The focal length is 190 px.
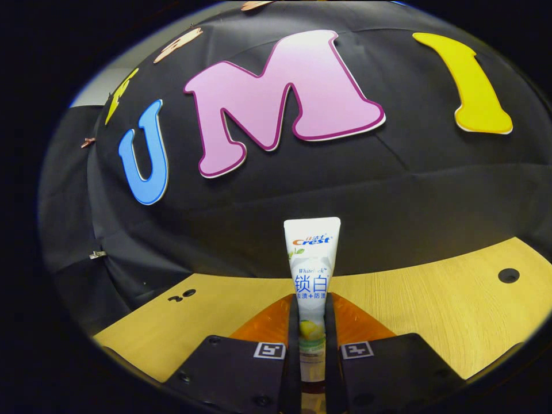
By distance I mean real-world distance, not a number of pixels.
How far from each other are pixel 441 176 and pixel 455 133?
0.097m

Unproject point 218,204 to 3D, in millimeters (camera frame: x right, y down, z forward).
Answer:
(-128, -5, 399)

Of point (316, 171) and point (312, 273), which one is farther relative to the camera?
point (316, 171)

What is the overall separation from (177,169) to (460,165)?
588 mm

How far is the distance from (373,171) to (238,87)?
30.1 centimetres

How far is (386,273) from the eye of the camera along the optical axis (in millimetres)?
332

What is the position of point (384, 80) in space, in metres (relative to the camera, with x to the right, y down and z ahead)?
(0.160, -0.239, 0.195)

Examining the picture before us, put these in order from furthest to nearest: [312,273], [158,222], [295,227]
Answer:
[158,222] > [295,227] > [312,273]

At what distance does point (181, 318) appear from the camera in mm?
369

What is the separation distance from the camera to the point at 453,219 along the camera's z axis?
0.751ft

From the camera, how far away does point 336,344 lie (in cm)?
6.2

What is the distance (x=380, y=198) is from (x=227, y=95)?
357 mm

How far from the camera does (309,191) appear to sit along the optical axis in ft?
1.032

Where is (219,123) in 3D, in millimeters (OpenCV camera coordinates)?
(-114, -177, 311)

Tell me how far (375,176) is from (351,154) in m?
0.057

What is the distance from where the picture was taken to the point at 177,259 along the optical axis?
2.091 feet

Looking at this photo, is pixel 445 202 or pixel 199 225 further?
pixel 199 225

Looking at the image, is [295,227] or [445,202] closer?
[295,227]

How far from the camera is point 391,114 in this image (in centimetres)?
21.5

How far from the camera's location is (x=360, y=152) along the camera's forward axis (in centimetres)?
25.7

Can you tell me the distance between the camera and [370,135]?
24.1 cm

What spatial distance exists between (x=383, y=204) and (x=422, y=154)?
0.123 m

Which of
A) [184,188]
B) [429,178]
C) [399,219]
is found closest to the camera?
[429,178]
